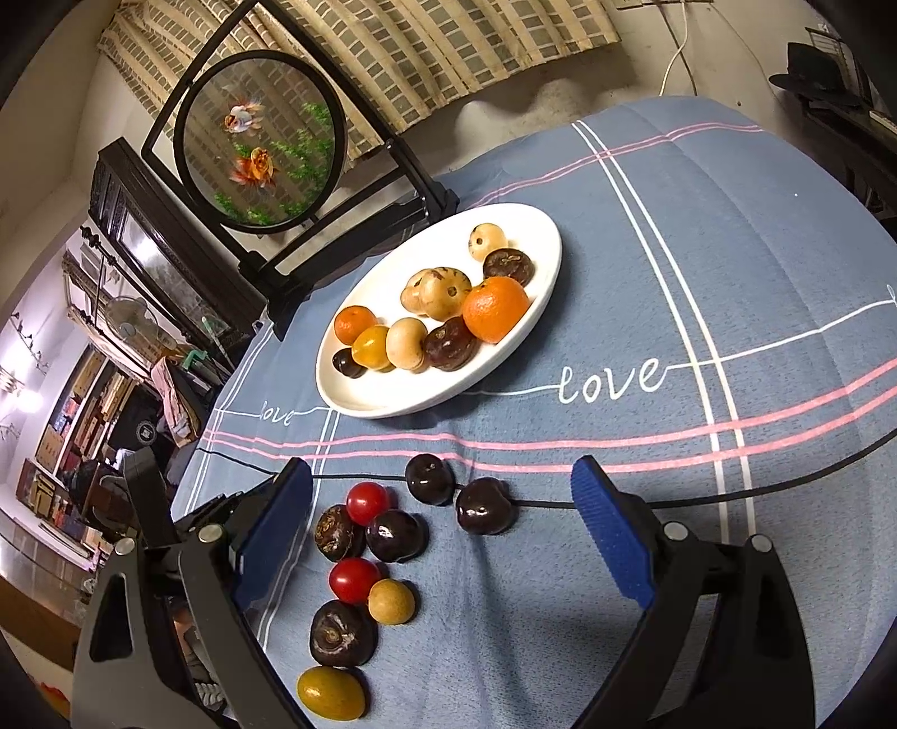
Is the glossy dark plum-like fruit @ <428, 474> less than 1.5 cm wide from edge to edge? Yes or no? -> No.
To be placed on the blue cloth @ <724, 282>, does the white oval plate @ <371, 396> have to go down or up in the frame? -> Up.
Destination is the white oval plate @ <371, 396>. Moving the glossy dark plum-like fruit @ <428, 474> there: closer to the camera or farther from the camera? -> Farther.
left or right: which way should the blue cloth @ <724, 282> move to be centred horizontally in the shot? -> Left.
